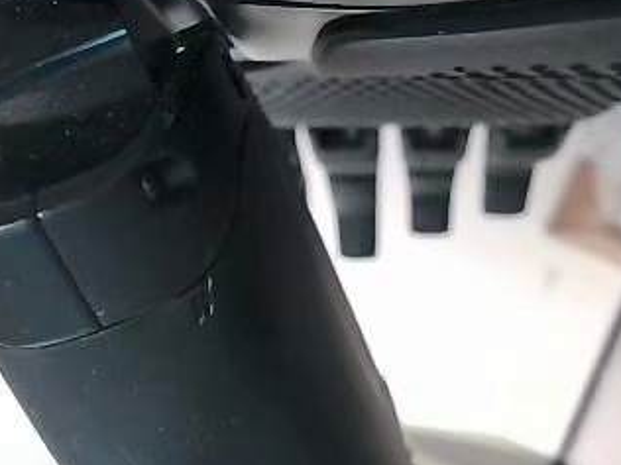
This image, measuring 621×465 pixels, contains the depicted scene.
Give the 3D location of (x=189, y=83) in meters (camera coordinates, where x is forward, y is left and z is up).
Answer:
(0.060, 0.011, 0.014)

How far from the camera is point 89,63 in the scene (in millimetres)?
59

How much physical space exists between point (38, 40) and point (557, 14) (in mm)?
49

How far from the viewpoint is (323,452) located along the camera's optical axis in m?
0.069

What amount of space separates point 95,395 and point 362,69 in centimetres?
4.7

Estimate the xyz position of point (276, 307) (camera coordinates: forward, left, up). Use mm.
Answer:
(66, 4, -8)

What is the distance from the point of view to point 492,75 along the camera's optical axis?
0.249 ft

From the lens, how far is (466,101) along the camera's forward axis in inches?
3.36

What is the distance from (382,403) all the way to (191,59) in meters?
0.048

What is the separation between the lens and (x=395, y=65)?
0.071m

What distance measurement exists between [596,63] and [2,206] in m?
0.066

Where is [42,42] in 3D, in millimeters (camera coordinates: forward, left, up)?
(59, 24, 17)

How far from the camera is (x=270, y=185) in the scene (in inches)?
2.67

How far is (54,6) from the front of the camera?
6.0cm

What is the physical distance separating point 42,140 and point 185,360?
0.082 ft

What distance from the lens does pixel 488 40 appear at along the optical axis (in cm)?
6.5

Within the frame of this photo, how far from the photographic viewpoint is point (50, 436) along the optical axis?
2.62 inches
